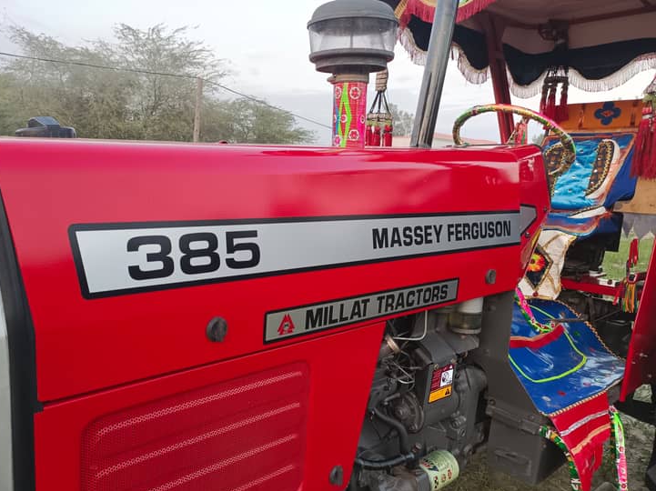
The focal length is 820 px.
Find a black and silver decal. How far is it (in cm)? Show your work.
Location: (267, 246)
Opposite edges: (77, 261), (518, 228)
Apparent size = √((518 - 77)² + (261 - 228)²) = 442 px
Real size ≈ 84.0 cm
Depth = focal length × real size / apparent size = 820 × 84.0 / 442 = 155.8 cm
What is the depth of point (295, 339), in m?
1.67
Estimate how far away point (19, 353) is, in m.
1.34
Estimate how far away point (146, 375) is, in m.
1.47
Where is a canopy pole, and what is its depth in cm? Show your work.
Location: (499, 75)
Opposite edges: (490, 15), (508, 139)
Apparent size = √((508 - 490)² + (139 - 15)²) = 125 px
Real size ≈ 55.3 cm
Depth = focal length × real size / apparent size = 820 × 55.3 / 125 = 362.8 cm
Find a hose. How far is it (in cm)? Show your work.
Location: (384, 462)
Opposite edges: (355, 465), (415, 458)
Apparent size = √((415 - 355)² + (465 - 458)²) = 60 px
Real size ≈ 14.3 cm
Depth = focal length × real size / apparent size = 820 × 14.3 / 60 = 195.4 cm
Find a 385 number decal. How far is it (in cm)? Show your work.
Location: (192, 254)
Opposite edges: (128, 265), (258, 248)
Apparent size = √((258 - 128)² + (265 - 248)²) = 131 px
Real size ≈ 23.8 cm
Depth = focal length × real size / apparent size = 820 × 23.8 / 131 = 149.0 cm
